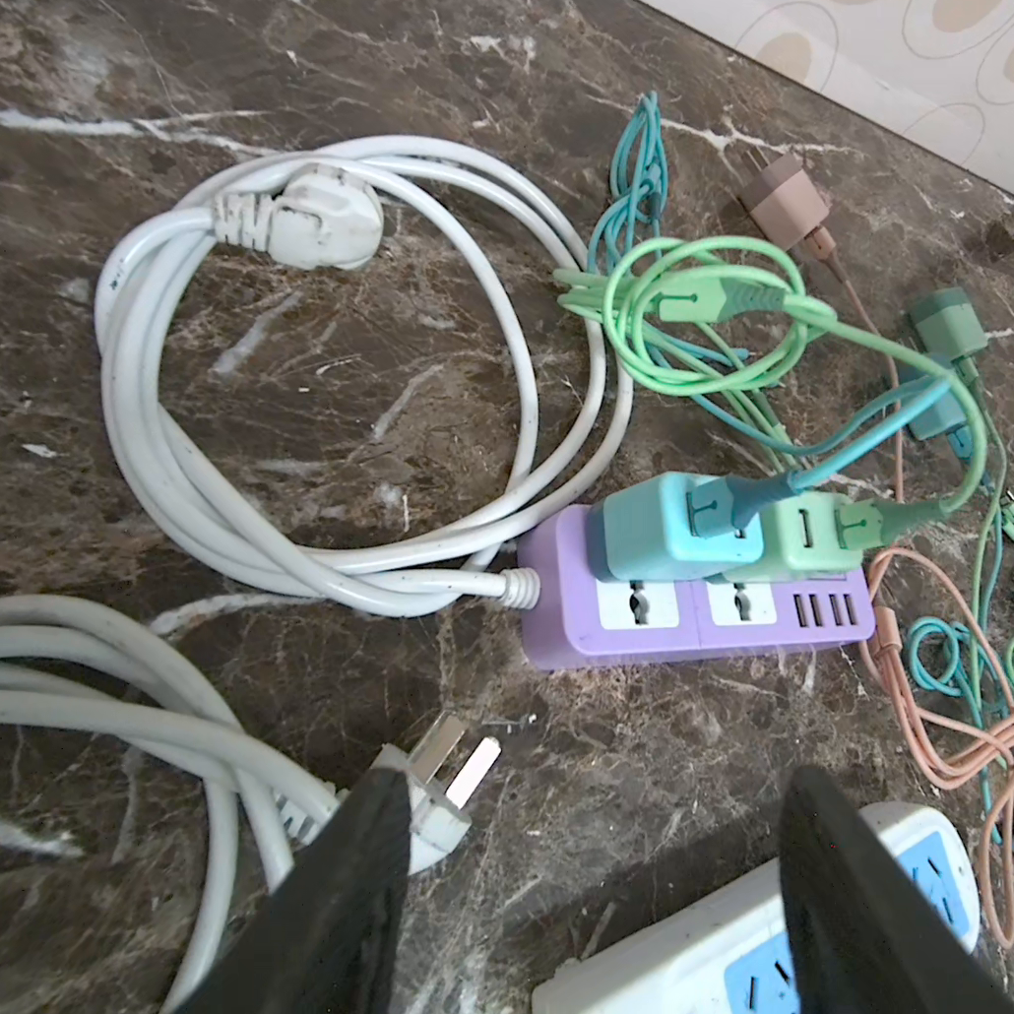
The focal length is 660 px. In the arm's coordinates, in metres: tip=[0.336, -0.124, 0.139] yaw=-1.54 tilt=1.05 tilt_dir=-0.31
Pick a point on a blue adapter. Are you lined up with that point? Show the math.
Blue adapter: at (658, 535)
Spot straight below the gripper: (358, 814)
Gap right in the picture ≈ 0.060 m
Gap up in the picture ≈ 0.068 m
Picture right, in the arm's axes = (cos(yaw), sin(yaw)) = (cos(-1.54), sin(-1.54)) = (0.031, -1.000)
Picture up, in the arm's axes = (-sin(yaw), cos(yaw)) = (1.000, 0.031)
Move = gap right × picture right + gap up × picture up = 0.060 × (0.031, -1.000) + 0.068 × (1.000, 0.031) = (0.070, -0.058) m
New position = tip + move = (0.336, -0.124) + (0.070, -0.058) = (0.406, -0.182) m
Length of the move = √(0.070² + (-0.058)²) = 0.091 m
Lined up (within 0.02 m)? 0.091 ≥ 0.02, so no
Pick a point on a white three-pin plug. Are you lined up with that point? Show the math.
White three-pin plug: at (438, 829)
Spot straight below the gripper: (358, 814)
Gap right in the picture ≈ 0.015 m
Gap up in the picture ≈ -0.003 m
Picture right, in the arm's axes = (cos(yaw), sin(yaw)) = (cos(-1.54), sin(-1.54)) = (0.031, -1.000)
Picture up, in the arm's axes = (-sin(yaw), cos(yaw)) = (1.000, 0.031)
Move = gap right × picture right + gap up × picture up = 0.015 × (0.031, -1.000) + (-0.003) × (1.000, 0.031) = (-0.003, -0.015) m
New position = tip + move = (0.336, -0.124) + (-0.003, -0.015) = (0.333, -0.139) m
Length of the move = √((-0.003)² + (-0.015)²) = 0.015 m
Lined up (within 0.02 m)? 0.015 < 0.02, so yes
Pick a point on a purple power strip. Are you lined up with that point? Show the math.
Purple power strip: at (577, 628)
Spot straight below the gripper: (358, 814)
Gap right in the picture ≈ 0.056 m
Gap up in the picture ≈ 0.049 m
Picture right, in the arm's axes = (cos(yaw), sin(yaw)) = (cos(-1.54), sin(-1.54)) = (0.031, -1.000)
Picture up, in the arm's axes = (-sin(yaw), cos(yaw)) = (1.000, 0.031)
Move = gap right × picture right + gap up × picture up = 0.056 × (0.031, -1.000) + 0.049 × (1.000, 0.031) = (0.051, -0.054) m
New position = tip + move = (0.336, -0.124) + (0.051, -0.054) = (0.387, -0.178) m
Length of the move = √(0.051² + (-0.054)²) = 0.074 m
Lined up (within 0.02 m)? 0.074 ≥ 0.02, so no
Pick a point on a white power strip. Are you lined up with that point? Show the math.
White power strip: at (687, 965)
Spot straight below the gripper: (358, 814)
Gap right in the picture ≈ 0.096 m
Gap up in the picture ≈ -0.038 m
Picture right, in the arm's axes = (cos(yaw), sin(yaw)) = (cos(-1.54), sin(-1.54)) = (0.031, -1.000)
Picture up, in the arm's axes = (-sin(yaw), cos(yaw)) = (1.000, 0.031)
Move = gap right × picture right + gap up × picture up = 0.096 × (0.031, -1.000) + (-0.038) × (1.000, 0.031) = (-0.035, -0.097) m
New position = tip + move = (0.336, -0.124) + (-0.035, -0.097) = (0.301, -0.221) m
Length of the move = √((-0.035)² + (-0.097)²) = 0.103 m
Lined up (within 0.02 m)? 0.103 ≥ 0.02, so no
